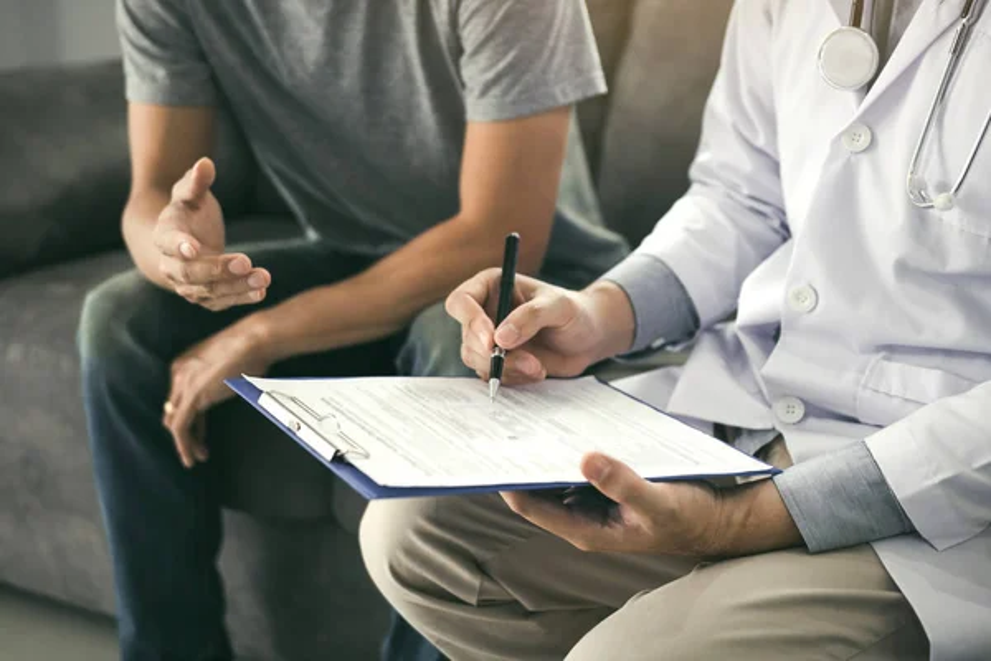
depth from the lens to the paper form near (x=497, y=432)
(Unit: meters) Around 1.197m.
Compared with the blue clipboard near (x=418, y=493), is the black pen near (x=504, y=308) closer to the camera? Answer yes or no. No.
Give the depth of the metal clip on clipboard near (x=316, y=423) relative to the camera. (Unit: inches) About 45.7in.
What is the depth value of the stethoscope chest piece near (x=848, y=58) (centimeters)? It's 129.3cm away.
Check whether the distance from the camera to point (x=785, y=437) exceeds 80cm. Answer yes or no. Yes.
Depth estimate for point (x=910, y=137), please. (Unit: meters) It's roughly 1.254m from the lens.
